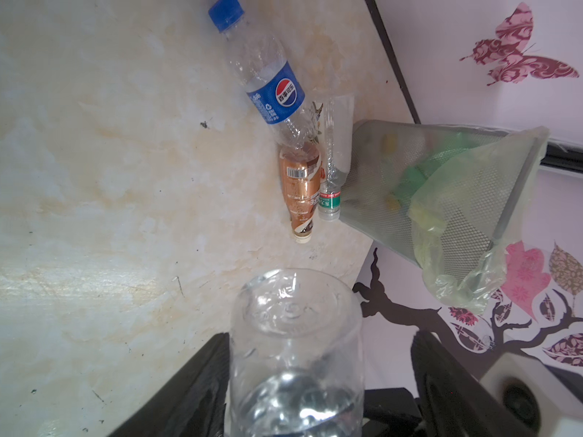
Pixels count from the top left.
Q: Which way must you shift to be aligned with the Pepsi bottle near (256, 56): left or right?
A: left
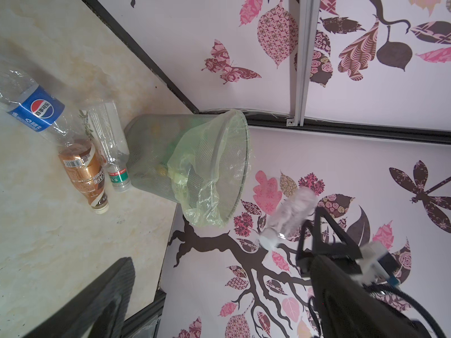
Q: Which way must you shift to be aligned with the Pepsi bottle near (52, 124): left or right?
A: left
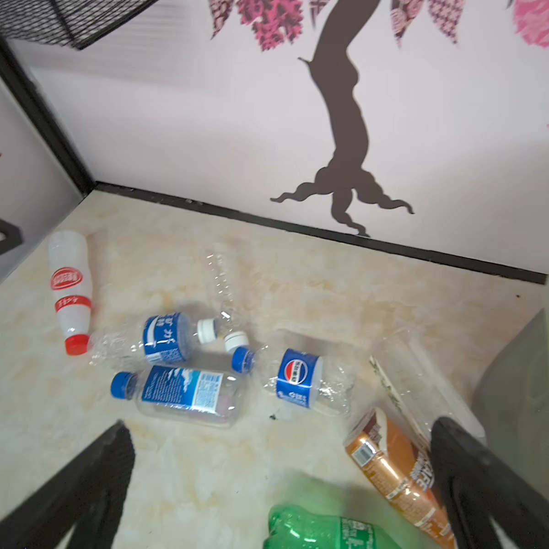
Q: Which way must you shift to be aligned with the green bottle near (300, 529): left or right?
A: right
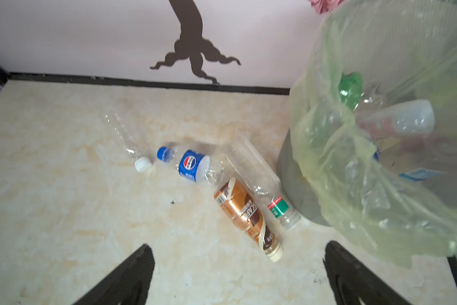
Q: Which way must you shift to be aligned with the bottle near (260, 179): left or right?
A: right
